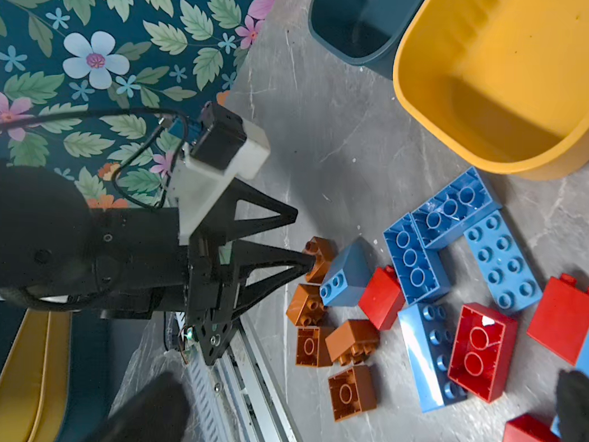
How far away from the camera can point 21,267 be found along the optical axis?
0.754 feet

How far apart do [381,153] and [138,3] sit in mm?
536

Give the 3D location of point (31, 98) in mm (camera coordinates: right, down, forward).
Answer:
(-433, -197, 701)

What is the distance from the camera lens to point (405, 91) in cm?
27.8

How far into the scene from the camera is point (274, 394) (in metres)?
0.430

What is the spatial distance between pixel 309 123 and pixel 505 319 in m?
0.326

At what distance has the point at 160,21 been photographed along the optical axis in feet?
2.254

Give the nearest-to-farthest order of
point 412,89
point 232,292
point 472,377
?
point 472,377 → point 412,89 → point 232,292

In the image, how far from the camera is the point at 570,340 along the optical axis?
8.04 inches

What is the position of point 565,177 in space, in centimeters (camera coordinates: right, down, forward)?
(18.6, -2.7, 23.0)

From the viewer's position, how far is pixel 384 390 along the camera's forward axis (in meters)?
0.319

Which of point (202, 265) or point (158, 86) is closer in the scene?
point (202, 265)

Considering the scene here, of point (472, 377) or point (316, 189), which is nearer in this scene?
point (472, 377)

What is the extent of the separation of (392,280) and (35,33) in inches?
26.51

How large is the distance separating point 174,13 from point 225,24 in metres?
0.089

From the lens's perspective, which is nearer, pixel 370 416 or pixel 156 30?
pixel 370 416

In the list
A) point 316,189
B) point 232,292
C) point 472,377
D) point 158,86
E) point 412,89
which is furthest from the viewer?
point 158,86

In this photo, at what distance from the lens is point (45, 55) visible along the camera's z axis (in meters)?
0.670

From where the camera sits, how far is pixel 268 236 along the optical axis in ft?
1.638

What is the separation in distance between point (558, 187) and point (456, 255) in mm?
88

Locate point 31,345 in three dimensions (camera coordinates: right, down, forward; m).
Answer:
(-0.437, 0.190, 0.755)

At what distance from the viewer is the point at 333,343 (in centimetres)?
33.1

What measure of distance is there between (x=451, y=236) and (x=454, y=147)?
0.076m
